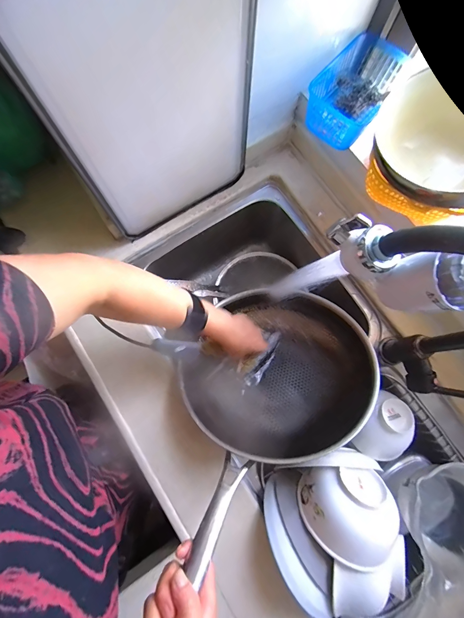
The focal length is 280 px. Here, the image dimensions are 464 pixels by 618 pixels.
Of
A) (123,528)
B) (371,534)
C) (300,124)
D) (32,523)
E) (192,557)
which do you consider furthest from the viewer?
(300,124)

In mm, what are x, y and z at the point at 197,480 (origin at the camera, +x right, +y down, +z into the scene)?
(-56, 279, 457)

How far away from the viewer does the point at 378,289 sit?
1.052 ft

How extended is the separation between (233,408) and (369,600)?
1.031ft

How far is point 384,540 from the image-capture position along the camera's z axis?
0.383 metres

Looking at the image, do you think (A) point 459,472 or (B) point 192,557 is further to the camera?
(A) point 459,472

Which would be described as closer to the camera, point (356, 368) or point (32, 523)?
point (32, 523)

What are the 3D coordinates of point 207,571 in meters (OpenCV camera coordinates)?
(-0.027, 0.288, 0.309)

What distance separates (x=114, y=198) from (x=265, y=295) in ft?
1.083

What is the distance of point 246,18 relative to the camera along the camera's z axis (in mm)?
330

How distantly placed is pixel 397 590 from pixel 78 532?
44.9 cm

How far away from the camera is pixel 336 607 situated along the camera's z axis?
15.23 inches

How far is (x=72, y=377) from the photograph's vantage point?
0.601 metres

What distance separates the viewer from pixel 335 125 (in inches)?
18.48

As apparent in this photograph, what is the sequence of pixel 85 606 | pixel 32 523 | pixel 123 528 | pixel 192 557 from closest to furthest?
1. pixel 32 523
2. pixel 85 606
3. pixel 192 557
4. pixel 123 528

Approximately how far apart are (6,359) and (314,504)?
0.429 meters

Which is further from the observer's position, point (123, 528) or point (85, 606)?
point (123, 528)

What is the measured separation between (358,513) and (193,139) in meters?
0.596

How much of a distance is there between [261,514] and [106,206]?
22.16 inches

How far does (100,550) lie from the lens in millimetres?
249

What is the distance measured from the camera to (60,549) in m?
0.203

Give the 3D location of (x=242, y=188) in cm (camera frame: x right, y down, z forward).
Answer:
(2.1, -25.0, 58.7)

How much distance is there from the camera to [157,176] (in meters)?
0.458
